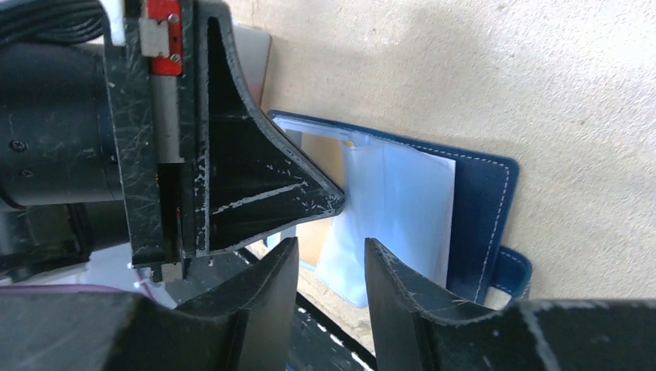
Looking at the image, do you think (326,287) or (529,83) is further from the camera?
(326,287)

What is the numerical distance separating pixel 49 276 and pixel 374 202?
1.020 feet

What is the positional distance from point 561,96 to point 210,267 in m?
0.308

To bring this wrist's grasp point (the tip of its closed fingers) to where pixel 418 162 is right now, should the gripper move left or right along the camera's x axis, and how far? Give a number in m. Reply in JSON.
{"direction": "right", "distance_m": 0.042}

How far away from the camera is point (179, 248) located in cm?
13.3

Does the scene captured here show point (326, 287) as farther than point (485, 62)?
Yes

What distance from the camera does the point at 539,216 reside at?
0.141m

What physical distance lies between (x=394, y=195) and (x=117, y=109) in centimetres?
12.2

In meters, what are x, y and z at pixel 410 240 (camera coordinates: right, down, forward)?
(0.038, 0.025, 0.168)

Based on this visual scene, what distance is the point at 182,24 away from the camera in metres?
0.089

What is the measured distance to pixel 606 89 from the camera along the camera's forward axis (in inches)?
4.70

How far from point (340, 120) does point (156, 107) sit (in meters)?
0.115

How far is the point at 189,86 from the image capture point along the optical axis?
9.8 centimetres

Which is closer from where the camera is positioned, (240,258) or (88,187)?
(88,187)

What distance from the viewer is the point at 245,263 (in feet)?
0.933

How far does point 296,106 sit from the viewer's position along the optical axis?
0.218 m

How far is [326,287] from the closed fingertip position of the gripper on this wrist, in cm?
9.1

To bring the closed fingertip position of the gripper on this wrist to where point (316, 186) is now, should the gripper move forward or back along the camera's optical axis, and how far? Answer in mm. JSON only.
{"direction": "forward", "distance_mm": 22}

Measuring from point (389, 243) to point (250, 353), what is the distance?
12.1 centimetres

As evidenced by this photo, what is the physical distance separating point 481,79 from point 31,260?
36.0 centimetres

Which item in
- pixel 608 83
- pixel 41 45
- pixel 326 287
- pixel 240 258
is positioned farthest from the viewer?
pixel 240 258

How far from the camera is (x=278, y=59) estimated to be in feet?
0.722

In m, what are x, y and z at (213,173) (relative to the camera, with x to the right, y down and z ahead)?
(-0.049, -0.007, 0.137)

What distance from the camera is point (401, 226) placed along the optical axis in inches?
6.71

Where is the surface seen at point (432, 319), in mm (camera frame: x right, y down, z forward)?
(16, 21, 55)

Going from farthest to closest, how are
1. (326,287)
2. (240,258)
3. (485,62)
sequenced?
(240,258), (326,287), (485,62)

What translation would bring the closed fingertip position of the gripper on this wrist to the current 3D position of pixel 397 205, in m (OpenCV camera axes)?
(0.034, -0.019, 0.022)
